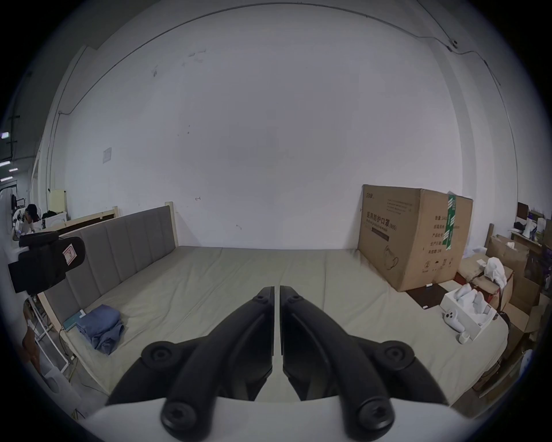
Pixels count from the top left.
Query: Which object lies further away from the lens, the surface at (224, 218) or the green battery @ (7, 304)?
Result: not in frame
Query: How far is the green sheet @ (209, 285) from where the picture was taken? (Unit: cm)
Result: around 72.8 cm
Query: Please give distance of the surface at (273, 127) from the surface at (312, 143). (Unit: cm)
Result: around 29.8 cm
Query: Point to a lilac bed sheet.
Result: can't see any lilac bed sheet
